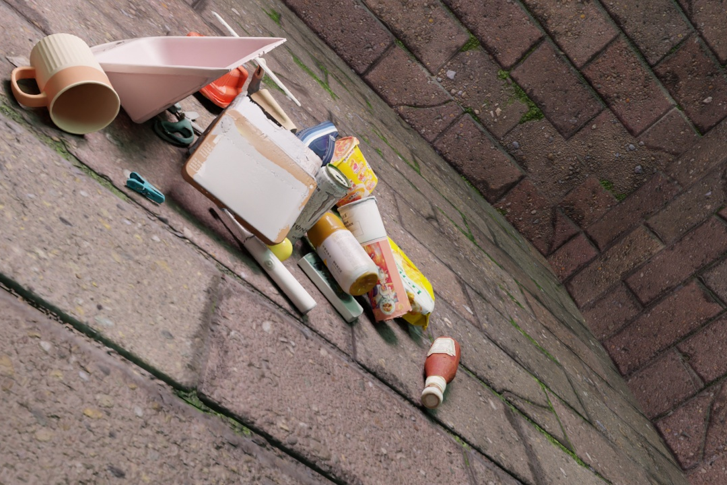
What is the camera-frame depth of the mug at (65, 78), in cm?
78.2
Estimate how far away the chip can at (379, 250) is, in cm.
109.4
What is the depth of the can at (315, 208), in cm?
102.8
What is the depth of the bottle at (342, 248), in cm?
105.2
